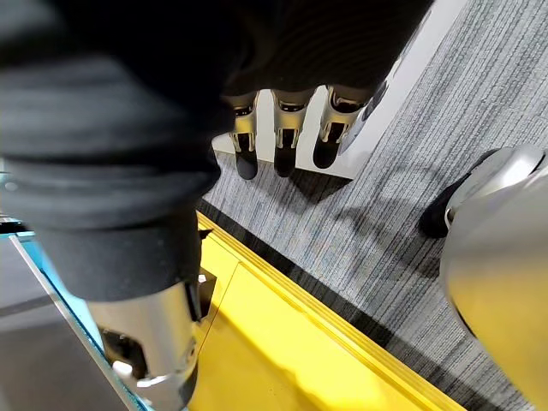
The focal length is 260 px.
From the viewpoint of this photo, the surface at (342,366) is 16.6 inches away.
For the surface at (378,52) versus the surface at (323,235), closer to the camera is the surface at (378,52).
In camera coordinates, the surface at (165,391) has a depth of 2.9 inches.
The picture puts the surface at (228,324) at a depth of 21.4 inches.
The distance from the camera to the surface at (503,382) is 17.8 inches.
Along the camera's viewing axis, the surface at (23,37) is 1.4 inches out.
